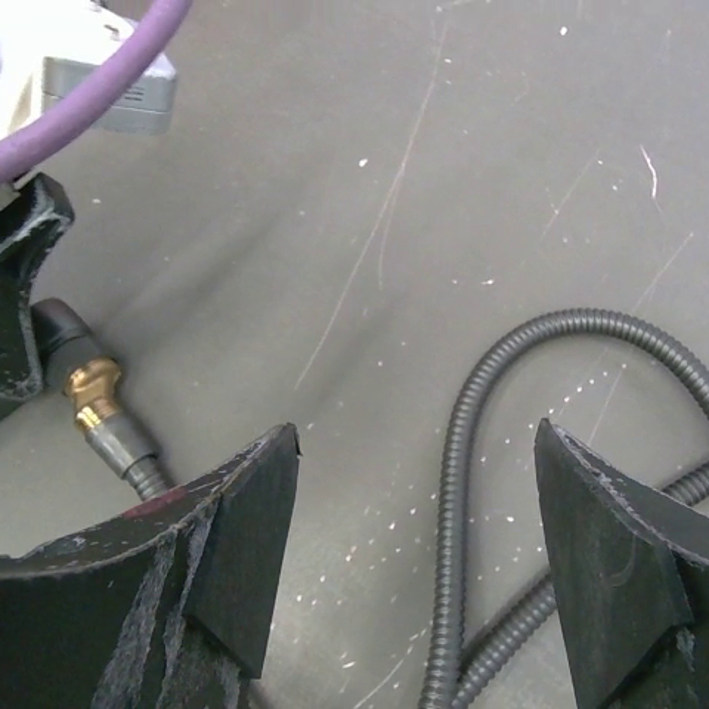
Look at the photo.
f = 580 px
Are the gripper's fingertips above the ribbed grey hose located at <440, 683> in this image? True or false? true
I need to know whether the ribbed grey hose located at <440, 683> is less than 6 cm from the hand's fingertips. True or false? false
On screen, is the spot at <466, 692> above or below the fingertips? below
